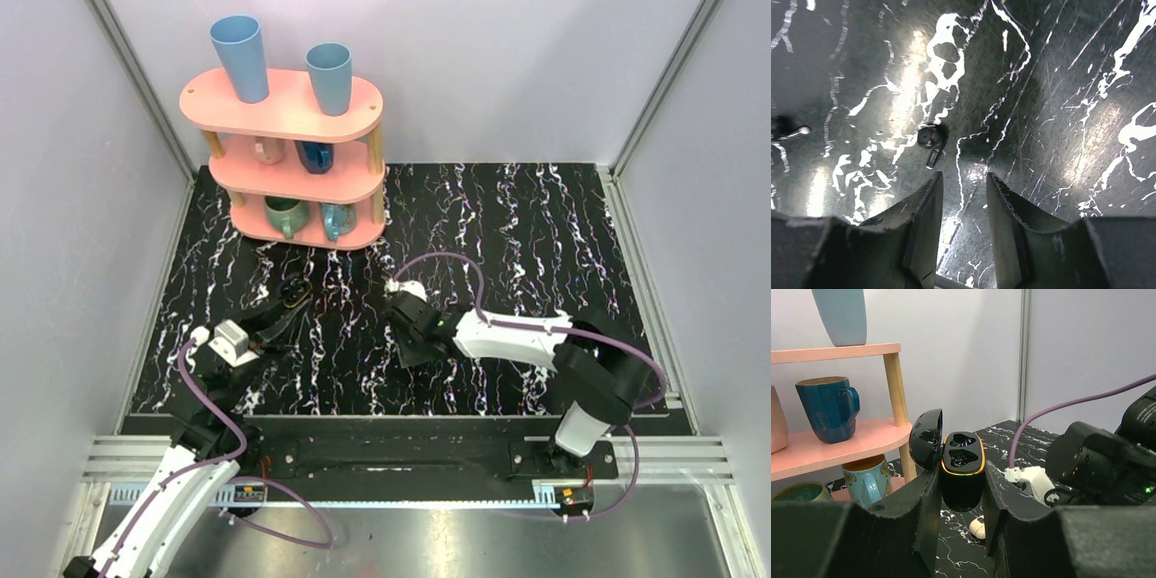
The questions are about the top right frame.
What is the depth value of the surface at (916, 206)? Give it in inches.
It's 3.6 inches away.

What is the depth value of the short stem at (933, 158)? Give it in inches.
It's 6.7 inches away.

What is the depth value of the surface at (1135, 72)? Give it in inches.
It's 5.3 inches away.

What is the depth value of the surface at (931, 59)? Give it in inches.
It's 5.8 inches away.

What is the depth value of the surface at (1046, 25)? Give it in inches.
It's 5.2 inches away.

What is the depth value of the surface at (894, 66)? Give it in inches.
It's 5.9 inches away.

